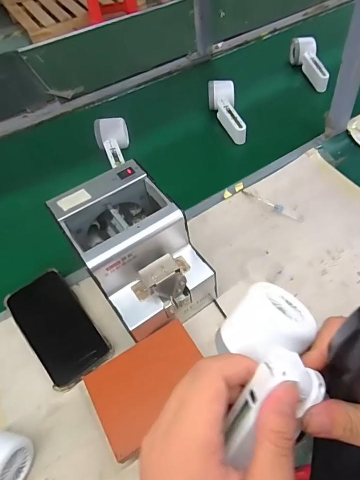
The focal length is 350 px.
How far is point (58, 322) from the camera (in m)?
0.458
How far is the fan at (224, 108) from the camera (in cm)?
73.3
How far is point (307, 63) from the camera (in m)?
0.818
